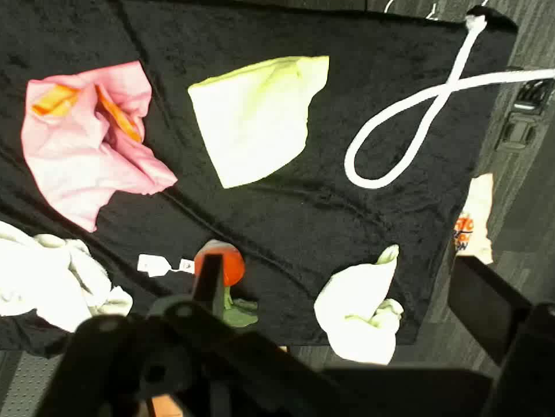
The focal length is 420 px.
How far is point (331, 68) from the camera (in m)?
0.601
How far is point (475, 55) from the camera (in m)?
0.606
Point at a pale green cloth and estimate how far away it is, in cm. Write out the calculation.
Pixel: (361, 306)
Endpoints: (314, 309), (399, 304)
Apparent size = √((399 - 314)² + (309 - 304)²) = 85 px
Actual size ≈ 16.2 cm
Depth = focal length × actual size / apparent size = 420 × 16.2 / 85 = 80.0 cm
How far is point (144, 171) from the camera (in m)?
0.612
